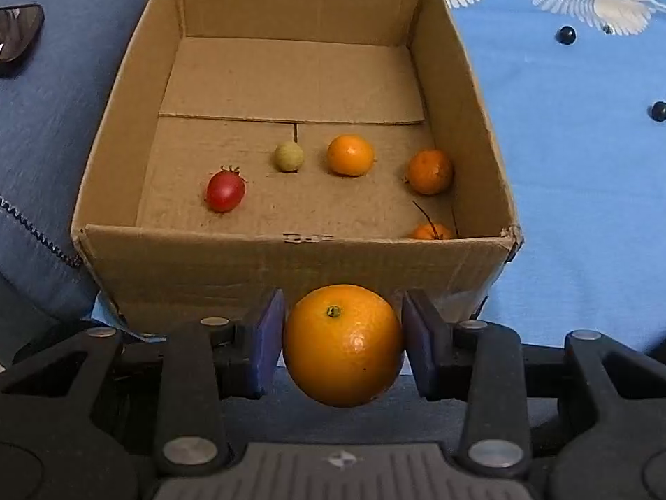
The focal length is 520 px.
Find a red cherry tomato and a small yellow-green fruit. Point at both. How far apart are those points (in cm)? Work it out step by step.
Red cherry tomato: pixel (225, 191), depth ~ 41.3 cm
Small yellow-green fruit: pixel (289, 156), depth ~ 45.5 cm
Offset across the image ~ 5.6 cm
Depth offset = 45.5 - 41.3 = 4.2 cm
Distance = sqrt(offset across the image**2 + depth offset**2) = sqrt(5.6**2 + 4.2**2) = 7.0 cm
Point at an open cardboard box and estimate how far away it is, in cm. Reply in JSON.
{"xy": [291, 266], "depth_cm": 31.5}
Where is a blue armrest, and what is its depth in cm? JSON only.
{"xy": [12, 98], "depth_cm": 32.2}
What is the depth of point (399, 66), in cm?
57.3
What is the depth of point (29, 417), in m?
0.060
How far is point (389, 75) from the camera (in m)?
0.560
